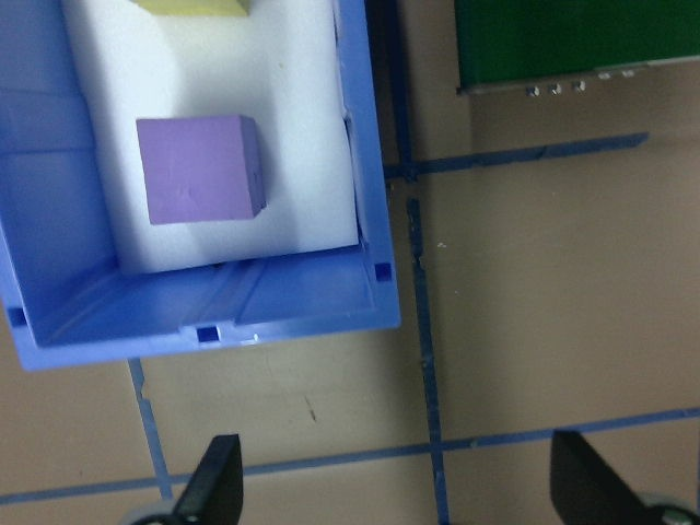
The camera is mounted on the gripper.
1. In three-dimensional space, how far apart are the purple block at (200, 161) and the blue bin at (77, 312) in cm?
~11.8 centimetres
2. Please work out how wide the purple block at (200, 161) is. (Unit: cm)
~7.0 centimetres
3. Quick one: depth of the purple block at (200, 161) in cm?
~28.9 centimetres
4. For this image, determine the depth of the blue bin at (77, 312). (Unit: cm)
~30.2 centimetres
